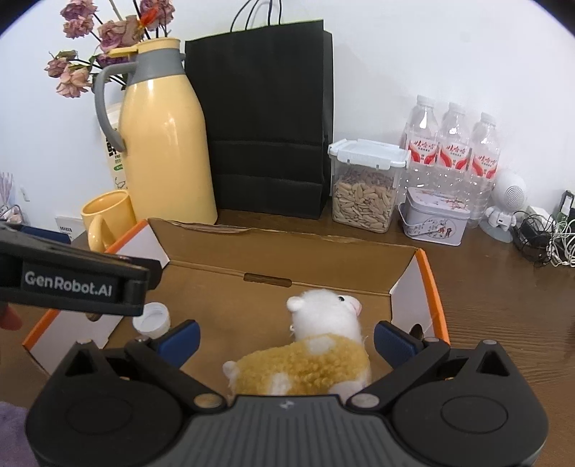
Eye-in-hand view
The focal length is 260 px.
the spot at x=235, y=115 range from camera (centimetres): 39.5
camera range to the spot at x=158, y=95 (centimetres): 27.4
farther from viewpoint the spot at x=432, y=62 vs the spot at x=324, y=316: spot at x=432, y=62
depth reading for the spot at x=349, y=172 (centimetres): 37.6
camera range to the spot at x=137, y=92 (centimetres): 26.4
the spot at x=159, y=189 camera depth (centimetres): 33.8
